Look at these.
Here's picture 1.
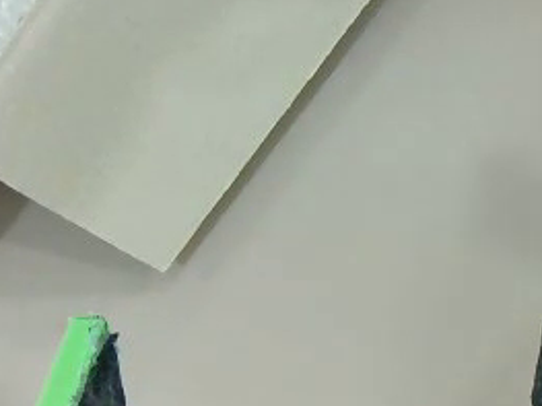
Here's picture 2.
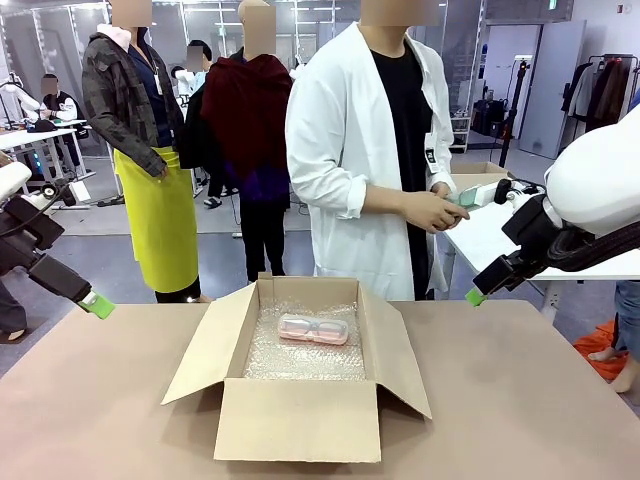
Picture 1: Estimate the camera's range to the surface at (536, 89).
0.37 m.
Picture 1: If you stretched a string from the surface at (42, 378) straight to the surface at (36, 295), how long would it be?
0.04 m.
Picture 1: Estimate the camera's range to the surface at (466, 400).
0.37 m.
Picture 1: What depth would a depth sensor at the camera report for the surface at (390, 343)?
0.37 m.
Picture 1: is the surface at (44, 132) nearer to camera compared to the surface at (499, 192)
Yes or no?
Yes.
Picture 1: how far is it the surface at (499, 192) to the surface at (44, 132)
0.22 m.
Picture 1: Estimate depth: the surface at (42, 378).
0.39 m.
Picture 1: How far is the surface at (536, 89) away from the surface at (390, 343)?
0.15 m.
